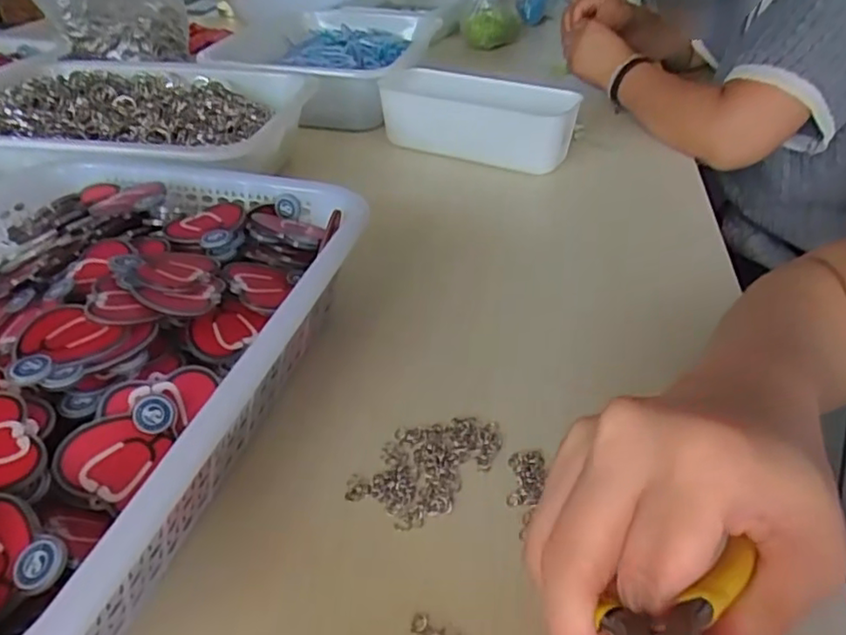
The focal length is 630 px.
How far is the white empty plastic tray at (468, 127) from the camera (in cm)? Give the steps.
Opposite edges: (380, 100), (574, 131)
Actual size ≈ 22.4 cm
Size in the image = √((574 − 380)² + (131 − 100)²) = 196 px
Depth = focal length × actual size / size in the image = 630 × 22.4 / 196 = 72.0 cm
